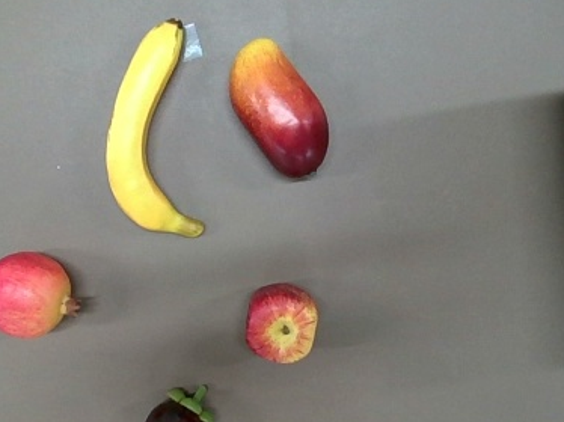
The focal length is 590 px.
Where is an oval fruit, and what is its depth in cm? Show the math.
Location: (279, 109)
Edge pixels: (238, 51), (319, 166)
Apparent span = √((319 - 238)² + (166 - 51)²) = 141 px
Physical span ≈ 11.7 cm
Depth = focal length × physical span / apparent span = 590 × 11.7 / 141 = 49.0 cm
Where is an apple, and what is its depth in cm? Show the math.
Location: (282, 311)
Edge pixels: (274, 362), (288, 283)
Apparent span = √((288 - 274)² + (362 - 283)²) = 80 px
Physical span ≈ 7.0 cm
Depth = focal length × physical span / apparent span = 590 × 7.0 / 80 = 51.6 cm
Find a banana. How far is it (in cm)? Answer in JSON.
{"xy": [139, 195], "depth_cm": 51.2}
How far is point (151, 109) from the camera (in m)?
0.507
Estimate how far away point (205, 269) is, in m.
0.557
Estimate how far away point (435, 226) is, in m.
0.544
